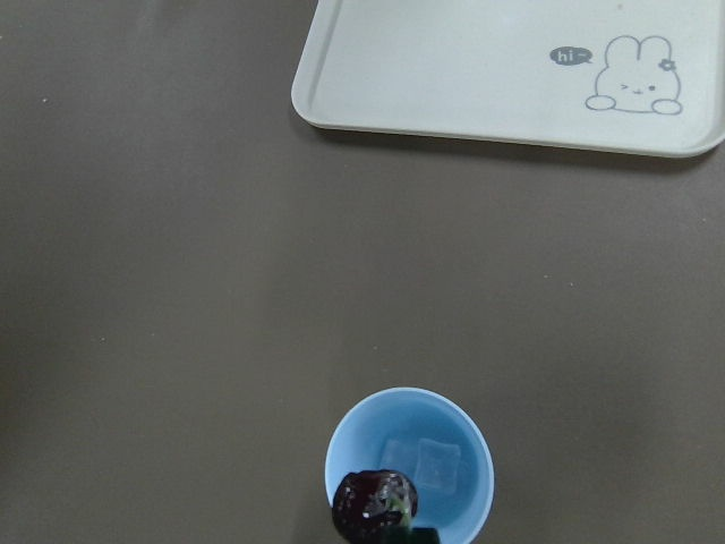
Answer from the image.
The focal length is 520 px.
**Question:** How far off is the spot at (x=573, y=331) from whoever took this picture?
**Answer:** 12.5 in

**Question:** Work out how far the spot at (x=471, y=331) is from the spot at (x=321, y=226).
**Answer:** 5.2 in

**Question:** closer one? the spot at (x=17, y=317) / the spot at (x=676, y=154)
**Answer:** the spot at (x=676, y=154)

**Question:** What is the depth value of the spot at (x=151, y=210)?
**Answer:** 16.5 in

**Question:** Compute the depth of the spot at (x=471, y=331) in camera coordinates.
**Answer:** 13.0 in

